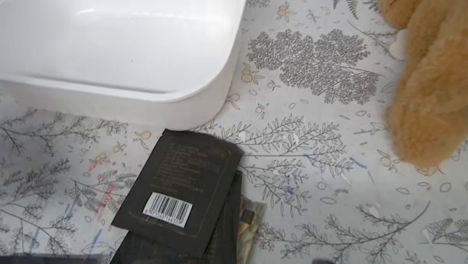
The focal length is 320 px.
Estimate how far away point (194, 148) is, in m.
0.265
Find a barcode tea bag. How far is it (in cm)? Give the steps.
Location: (175, 200)
Endpoints: (157, 241), (198, 133)
Size in pixels = √((198 − 157)² + (241 − 133)²) = 116 px
Actual size ≈ 8.6 cm
Depth = focal length × actual size ÷ size in pixels = 320 × 8.6 ÷ 116 = 23.7 cm
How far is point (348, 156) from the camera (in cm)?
25.8
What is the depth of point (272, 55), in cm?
32.7
